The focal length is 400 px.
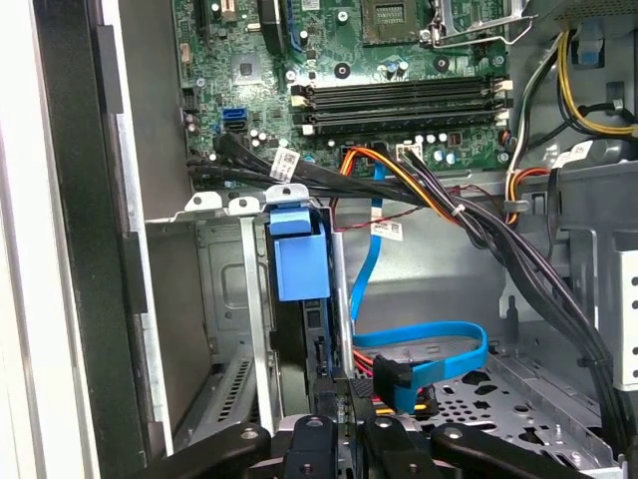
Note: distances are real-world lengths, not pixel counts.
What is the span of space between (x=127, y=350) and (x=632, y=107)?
39.1cm

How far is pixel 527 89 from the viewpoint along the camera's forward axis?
297 millimetres

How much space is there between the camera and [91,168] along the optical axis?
14.3cm

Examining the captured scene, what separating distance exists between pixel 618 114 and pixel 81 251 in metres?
0.38

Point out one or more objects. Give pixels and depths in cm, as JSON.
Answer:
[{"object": "disk", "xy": [299, 261], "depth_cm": 16.4}, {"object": "cage", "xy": [224, 274], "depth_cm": 32.0}]

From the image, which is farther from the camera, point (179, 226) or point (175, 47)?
point (175, 47)

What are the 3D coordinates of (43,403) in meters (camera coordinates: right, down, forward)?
(-0.232, 0.134, 0.331)

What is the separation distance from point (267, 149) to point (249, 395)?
6.86 inches

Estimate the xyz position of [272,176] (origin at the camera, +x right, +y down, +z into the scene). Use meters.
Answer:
(-0.027, -0.042, 0.239)

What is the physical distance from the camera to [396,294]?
33.0cm

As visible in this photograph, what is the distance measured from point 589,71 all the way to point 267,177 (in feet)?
0.90

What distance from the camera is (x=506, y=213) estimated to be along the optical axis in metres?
0.29

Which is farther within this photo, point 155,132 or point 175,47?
point 175,47

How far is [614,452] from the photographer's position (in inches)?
7.49

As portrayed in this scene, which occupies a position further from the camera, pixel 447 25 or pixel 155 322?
pixel 447 25

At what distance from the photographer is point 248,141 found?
29.0 cm

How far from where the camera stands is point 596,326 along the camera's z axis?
8.36 inches

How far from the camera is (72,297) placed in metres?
0.15
